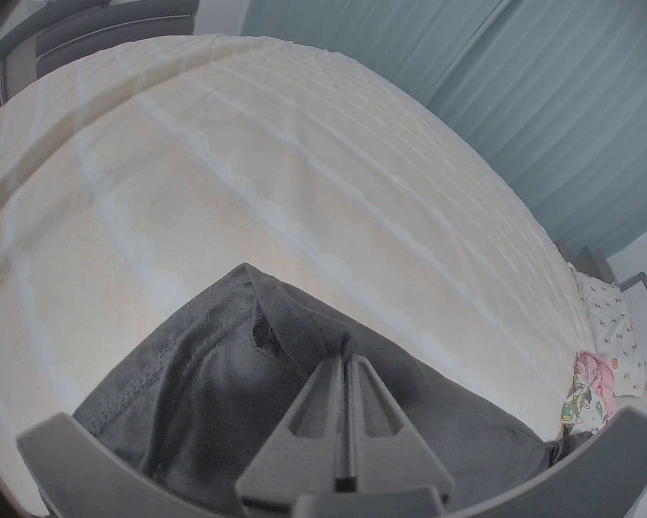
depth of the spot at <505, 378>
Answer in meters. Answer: Estimated at 0.134 m.
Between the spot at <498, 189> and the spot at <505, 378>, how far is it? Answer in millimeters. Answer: Roughly 614 mm in a straight line.
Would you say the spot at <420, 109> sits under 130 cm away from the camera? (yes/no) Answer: Yes.
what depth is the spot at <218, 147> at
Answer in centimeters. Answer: It's roughly 14.3 cm from the lens.
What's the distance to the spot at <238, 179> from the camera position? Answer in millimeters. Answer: About 135 mm.
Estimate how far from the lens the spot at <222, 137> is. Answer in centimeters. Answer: Roughly 15.0 cm from the viewpoint.
